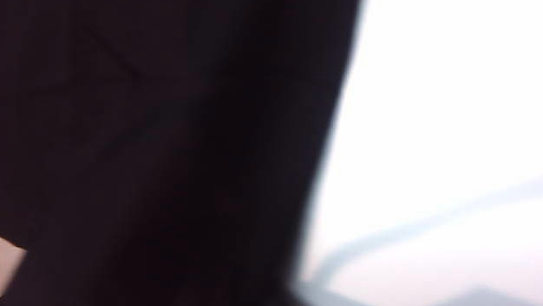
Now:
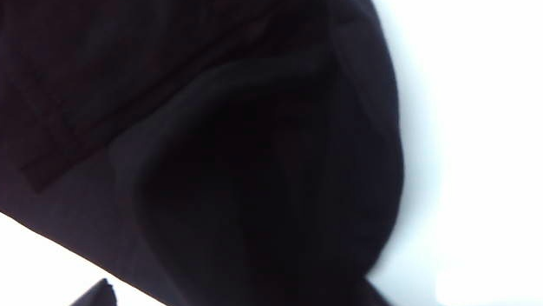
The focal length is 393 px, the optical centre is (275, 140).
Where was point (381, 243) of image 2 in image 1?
moved
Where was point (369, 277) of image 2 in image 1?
moved
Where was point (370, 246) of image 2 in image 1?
moved
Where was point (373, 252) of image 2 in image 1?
moved
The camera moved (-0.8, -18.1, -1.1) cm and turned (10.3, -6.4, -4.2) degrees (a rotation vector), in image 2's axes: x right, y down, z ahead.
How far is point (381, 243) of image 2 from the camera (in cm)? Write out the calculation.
Same point in image 1: it moved, so can't triangulate
Depth ~ 10.0 cm
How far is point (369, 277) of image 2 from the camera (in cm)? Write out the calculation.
Same point in image 1: it moved, so can't triangulate
Depth ~ 10.2 cm
